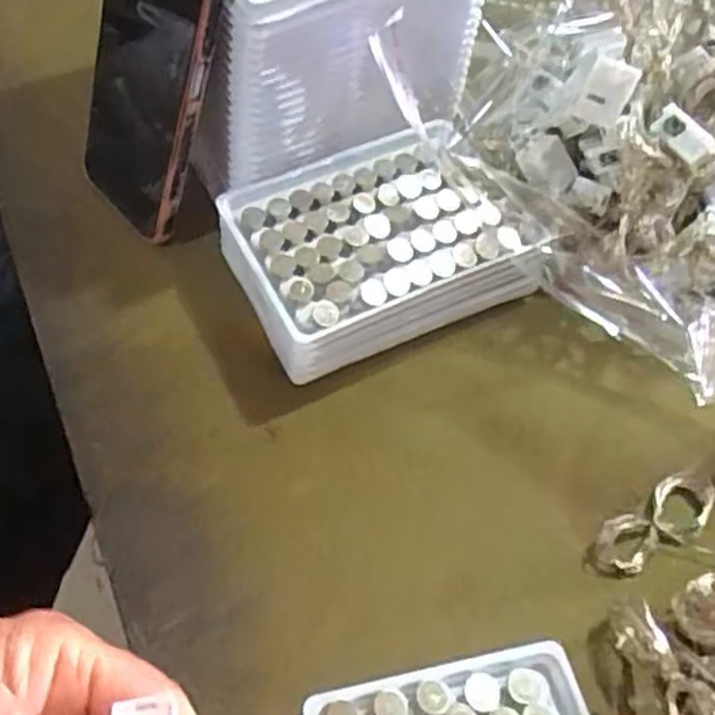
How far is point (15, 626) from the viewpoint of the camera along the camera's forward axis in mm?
255

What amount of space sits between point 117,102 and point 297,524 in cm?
131.7

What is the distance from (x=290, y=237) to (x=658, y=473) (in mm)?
184

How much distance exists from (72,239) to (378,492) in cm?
21.4

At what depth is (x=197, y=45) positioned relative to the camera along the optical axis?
332 millimetres

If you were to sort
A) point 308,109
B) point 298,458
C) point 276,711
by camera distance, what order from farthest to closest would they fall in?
point 308,109
point 298,458
point 276,711

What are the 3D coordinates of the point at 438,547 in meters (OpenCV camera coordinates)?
(0.030, 0.073, 0.325)

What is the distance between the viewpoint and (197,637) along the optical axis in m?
0.304

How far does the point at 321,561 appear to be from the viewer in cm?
32.0

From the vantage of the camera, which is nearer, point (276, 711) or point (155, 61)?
point (276, 711)

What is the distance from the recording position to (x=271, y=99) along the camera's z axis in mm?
364

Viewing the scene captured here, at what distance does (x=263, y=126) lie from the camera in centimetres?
37.5

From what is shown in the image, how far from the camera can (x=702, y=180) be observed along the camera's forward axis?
1.192 ft

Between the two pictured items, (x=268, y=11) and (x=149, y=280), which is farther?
(x=149, y=280)

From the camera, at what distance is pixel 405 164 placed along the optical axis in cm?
38.9

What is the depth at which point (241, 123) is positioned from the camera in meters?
0.371

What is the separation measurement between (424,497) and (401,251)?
10.7 cm

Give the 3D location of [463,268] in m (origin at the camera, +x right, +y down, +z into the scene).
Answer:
(0.046, -0.040, 0.358)

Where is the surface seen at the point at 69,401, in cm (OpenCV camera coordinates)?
(-13.1, 2.0, 35.7)

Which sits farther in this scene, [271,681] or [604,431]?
[604,431]

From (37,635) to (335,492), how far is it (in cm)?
12.6

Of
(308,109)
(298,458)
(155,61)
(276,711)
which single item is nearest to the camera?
(276,711)

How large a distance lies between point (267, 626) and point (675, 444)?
18.5 cm
